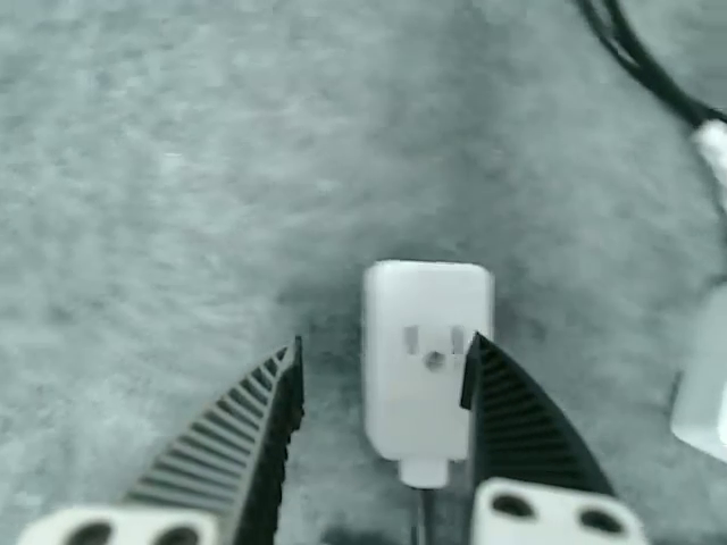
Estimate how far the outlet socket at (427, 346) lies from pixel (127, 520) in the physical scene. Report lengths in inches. Somewhere around 3.1 in.
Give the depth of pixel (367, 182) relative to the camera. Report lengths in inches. About 5.9 in.
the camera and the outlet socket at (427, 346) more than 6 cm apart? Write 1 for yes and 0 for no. 1
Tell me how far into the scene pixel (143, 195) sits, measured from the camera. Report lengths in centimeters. It's roughly 14.3 cm from the lens.
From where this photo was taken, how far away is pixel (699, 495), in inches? Close to 6.0 in.
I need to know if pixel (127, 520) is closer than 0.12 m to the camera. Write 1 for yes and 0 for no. 1
